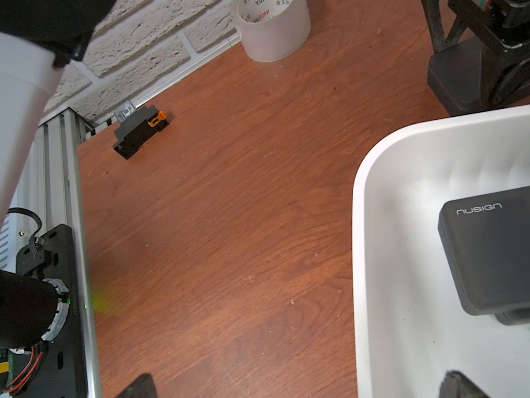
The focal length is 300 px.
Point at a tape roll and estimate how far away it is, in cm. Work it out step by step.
Position in the image: (269, 26)
Endpoints: (238, 31), (306, 6)
Span in pixels = √((306 − 238)² + (31 − 6)²) = 72 px
Real span ≈ 9.0 cm
Distance = focal length × real span / span in pixels = 300 × 9.0 / 72 = 37.5 cm
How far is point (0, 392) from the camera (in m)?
0.291
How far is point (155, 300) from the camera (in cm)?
29.8
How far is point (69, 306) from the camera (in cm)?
30.8
